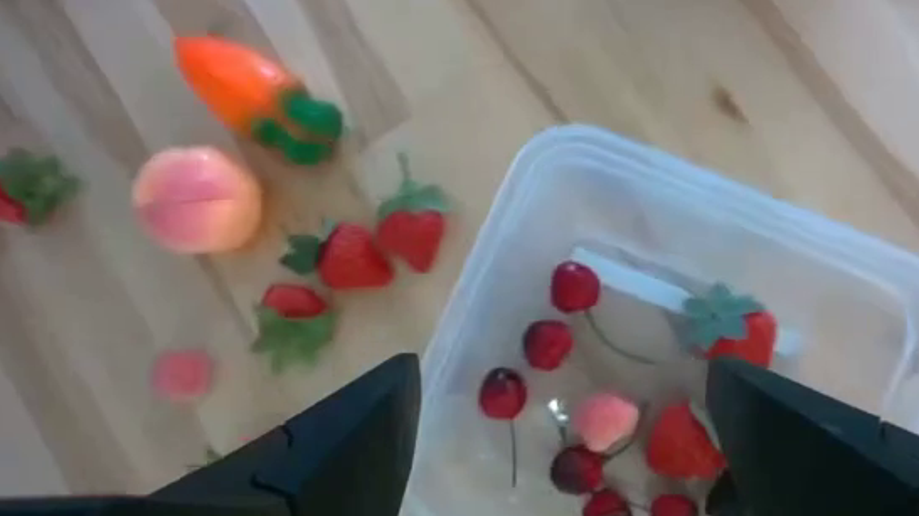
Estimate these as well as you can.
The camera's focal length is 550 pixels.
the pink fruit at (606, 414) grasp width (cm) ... 2.8
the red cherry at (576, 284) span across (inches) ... 0.9
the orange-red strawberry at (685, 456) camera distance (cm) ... 23.9
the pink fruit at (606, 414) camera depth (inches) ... 9.7
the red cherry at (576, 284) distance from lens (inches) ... 10.0
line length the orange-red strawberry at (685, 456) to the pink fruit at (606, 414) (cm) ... 3.9
